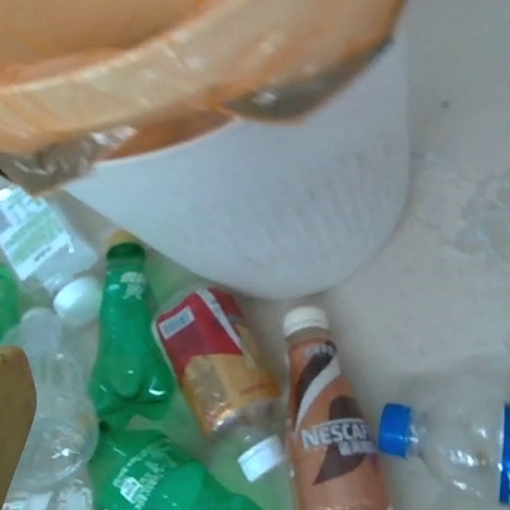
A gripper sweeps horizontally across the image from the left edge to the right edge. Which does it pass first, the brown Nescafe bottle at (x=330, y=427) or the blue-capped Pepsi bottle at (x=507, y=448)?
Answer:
The brown Nescafe bottle.
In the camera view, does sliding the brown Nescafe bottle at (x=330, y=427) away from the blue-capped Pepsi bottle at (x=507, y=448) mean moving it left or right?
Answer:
Left.
